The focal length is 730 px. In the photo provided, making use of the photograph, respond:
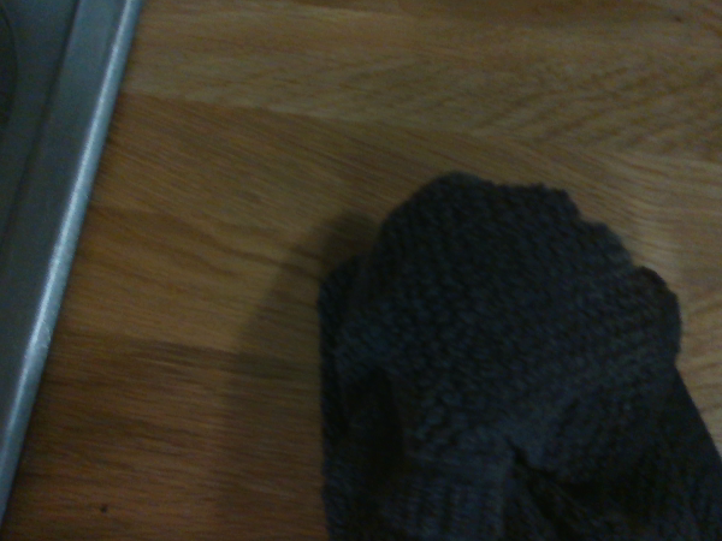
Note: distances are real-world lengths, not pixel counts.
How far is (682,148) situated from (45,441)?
254mm

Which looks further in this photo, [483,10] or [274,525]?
[483,10]

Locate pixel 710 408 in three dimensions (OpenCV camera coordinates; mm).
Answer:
(118, 47, 248)

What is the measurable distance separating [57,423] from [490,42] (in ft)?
0.711

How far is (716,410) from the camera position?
24.8cm

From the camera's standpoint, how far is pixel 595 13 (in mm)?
292

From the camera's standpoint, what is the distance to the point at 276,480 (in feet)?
0.820

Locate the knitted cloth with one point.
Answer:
(522, 382)

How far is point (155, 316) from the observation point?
269 millimetres

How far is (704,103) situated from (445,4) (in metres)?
0.108

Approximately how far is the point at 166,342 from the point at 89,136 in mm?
84

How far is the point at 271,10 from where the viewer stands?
30.1cm

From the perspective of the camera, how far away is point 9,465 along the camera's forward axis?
248 millimetres

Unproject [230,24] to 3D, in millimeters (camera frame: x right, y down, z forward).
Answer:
(-53, -101, 300)

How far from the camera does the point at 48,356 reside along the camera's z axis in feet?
0.875

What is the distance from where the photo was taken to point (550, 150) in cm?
27.7
